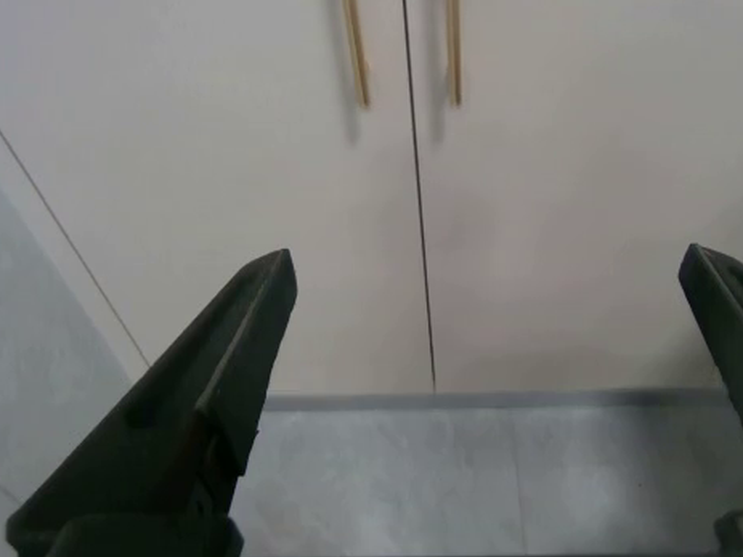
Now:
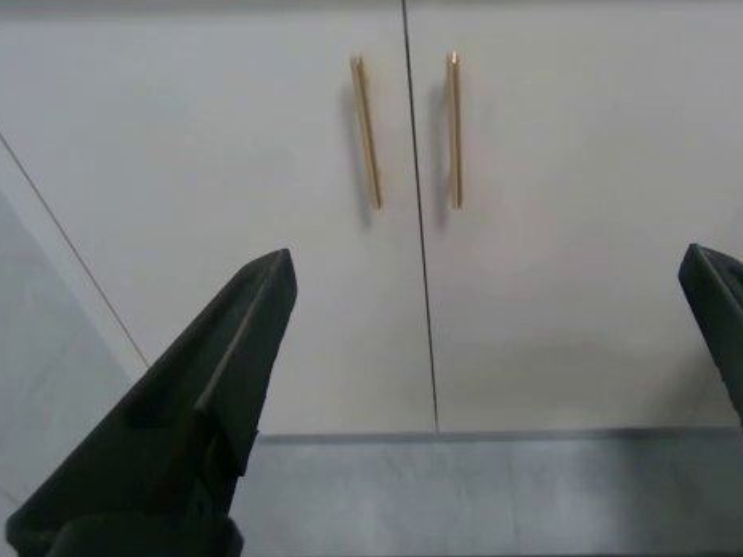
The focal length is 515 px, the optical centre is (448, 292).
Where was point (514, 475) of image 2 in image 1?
[518, 444]
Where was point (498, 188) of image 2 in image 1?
[502, 89]
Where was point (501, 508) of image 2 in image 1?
[505, 477]
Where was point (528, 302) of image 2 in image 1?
[536, 235]
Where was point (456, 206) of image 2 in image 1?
[454, 107]
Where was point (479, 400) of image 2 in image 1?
[480, 356]
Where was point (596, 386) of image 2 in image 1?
[609, 339]
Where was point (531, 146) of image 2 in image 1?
[541, 35]
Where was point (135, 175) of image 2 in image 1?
[89, 71]
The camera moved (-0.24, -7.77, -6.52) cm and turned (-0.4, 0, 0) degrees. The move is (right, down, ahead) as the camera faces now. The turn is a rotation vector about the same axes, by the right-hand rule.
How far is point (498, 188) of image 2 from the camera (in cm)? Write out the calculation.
Match in image 1: (502, 89)
Lens distortion: small
With the camera's turn undone = (502, 89) rotated by (0.4, 0, 0) degrees = (502, 85)
Parallax in y = 85 - 188 = -103 px
Pixels from centre = 85 - 292 = -207 px
Depth = (focal length * move down - pixels from centre * move ahead) / parallax = (515 * (-7.77) - (-207) * (-6.52)) / (-103) = (-4001.55 - 1349.64) / (-103) = -5351.19 / (-103) = 52.0 cm
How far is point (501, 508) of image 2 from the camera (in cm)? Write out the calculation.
Match in image 1: (505, 477)
Lens distortion: small
With the camera's turn undone = (505, 477) rotated by (0.4, 0, 0) degrees = (505, 473)
Parallax in y = 473 - 508 = -35 px
Pixels from centre = 473 - 292 = 181 px
Depth = (focal length * move down - pixels from centre * move ahead) / parallax = (515 * (-7.77) - 181 * (-6.52)) / (-35) = (-4001.55 - (-1180.12)) / (-35) = -2821.43 / (-35) = 80.6 cm
